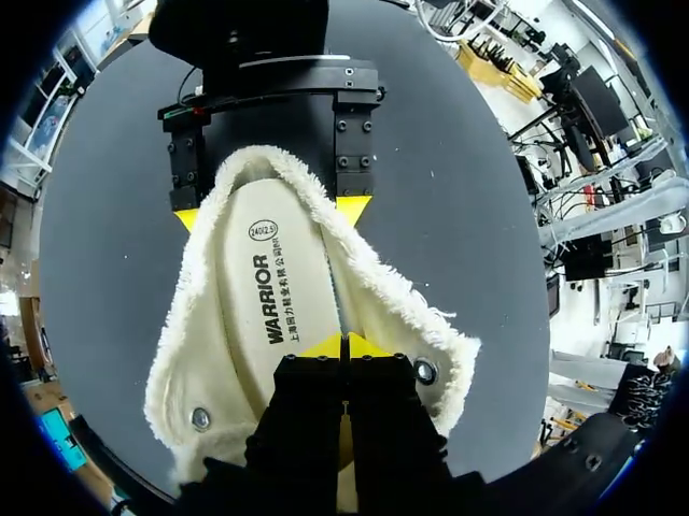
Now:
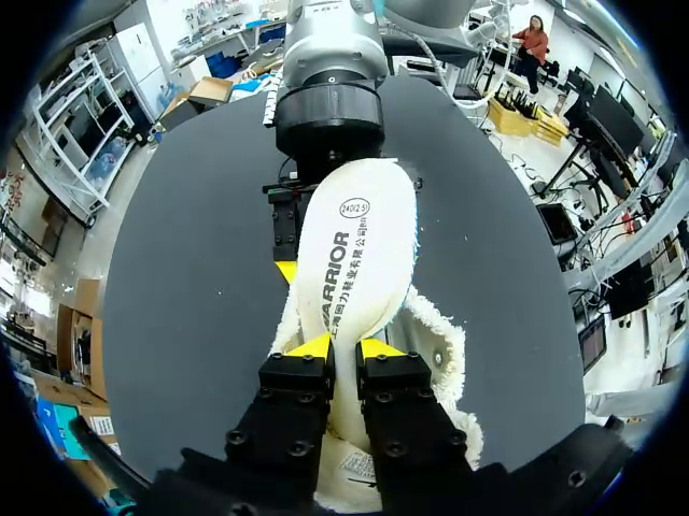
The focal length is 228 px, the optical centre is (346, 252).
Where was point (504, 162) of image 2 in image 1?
[482, 100]
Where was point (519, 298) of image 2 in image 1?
[493, 259]
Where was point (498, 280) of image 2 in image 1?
[471, 234]
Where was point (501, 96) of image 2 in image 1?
[475, 44]
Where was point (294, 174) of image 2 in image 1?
[199, 89]
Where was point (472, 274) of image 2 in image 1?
[440, 225]
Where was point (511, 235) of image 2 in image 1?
[488, 183]
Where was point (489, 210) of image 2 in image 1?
[463, 148]
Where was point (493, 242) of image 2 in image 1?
[467, 187]
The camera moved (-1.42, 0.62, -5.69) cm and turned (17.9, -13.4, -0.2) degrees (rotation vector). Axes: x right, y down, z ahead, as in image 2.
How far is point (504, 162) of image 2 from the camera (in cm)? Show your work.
In image 1: (482, 100)
Lens distortion: too large to triangulate
Estimated depth ≈ 27.4 cm
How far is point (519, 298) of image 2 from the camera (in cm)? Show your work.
In image 1: (493, 259)
Lens distortion: too large to triangulate
Estimated depth ≈ 18.9 cm
